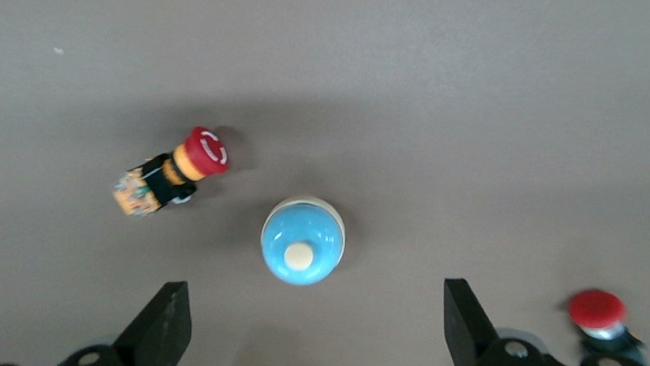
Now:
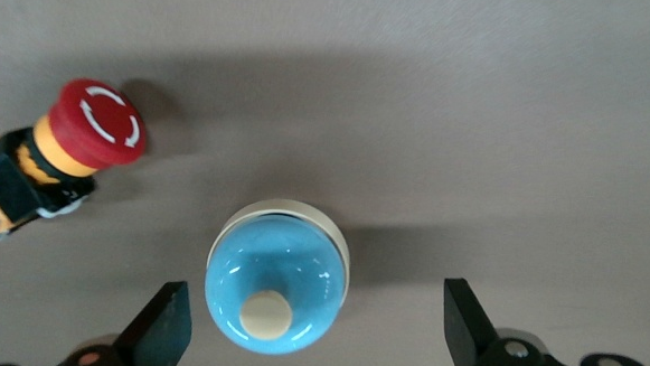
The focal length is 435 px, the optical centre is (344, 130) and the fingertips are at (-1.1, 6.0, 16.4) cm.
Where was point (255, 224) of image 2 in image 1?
[291, 209]
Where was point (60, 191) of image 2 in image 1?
[183, 189]
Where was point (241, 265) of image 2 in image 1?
[282, 231]
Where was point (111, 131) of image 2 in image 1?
[216, 155]
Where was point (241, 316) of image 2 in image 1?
[284, 255]
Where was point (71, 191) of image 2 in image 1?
[188, 189]
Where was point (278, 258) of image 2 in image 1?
[304, 228]
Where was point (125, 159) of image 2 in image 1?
[221, 170]
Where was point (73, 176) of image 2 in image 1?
[191, 180]
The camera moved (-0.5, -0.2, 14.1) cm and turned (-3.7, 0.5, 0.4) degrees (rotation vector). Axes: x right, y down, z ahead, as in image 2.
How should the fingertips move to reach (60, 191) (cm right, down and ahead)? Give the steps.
Match in image 1: (183, 189)
Lens distortion: small
Corrected for the turn = (183, 189) rotated by (3.7, -0.5, -0.4) degrees = (180, 162)
Parallax in x = 180 - 60 = 120 px
Pixels from centre = 180 - 344 = -164 px
Depth = (focal length * move right - pixels from centre * move ahead) / parallax = (435 * (-0.5) - (-164) * 14.1) / 120 = (-217.5 - (-2312.4)) / 120 = 2094.9 / 120 = 17.5 cm
Right of the camera ~ -11.6 cm
Down from the camera ~ 2.5 cm
Offset = (right, down, depth) - fingertips = (-11.6, 2.5, 17.5) - (-1.1, 6.0, 16.4) = (-10.5, -3.5, 1.1) cm
Would the fingertips close on that exact spot? no
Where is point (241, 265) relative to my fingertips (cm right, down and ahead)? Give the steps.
Match in image 1: (282, 231)
Lens distortion: small
Corrected for the turn = (282, 231) rotated by (3.7, -0.5, -0.4) degrees = (280, 202)
Parallax in y = 202 - 265 = -63 px
Pixels from centre = 202 - 130 = 72 px
Depth = (focal length * move down - pixels from centre * move ahead) / parallax = (435 * (-0.2) - 72 * 14.1) / (-63) = (-87 - 1015.2) / (-63) = -1102.2 / (-63) = 17.5 cm
Right of the camera = (x - centre x) * depth / focal length = (241 - 344) * 17.5 / 435 = -4.1 cm
Down from the camera = (y - centre y) * depth / focal length = (265 - 130) * 17.5 / 435 = 5.4 cm
Offset = (right, down, depth) - fingertips = (-4.1, 5.4, 17.5) - (-1.1, 6.0, 16.4) = (-3.0, -0.6, 1.1) cm
Would the fingertips close on that exact spot? maybe
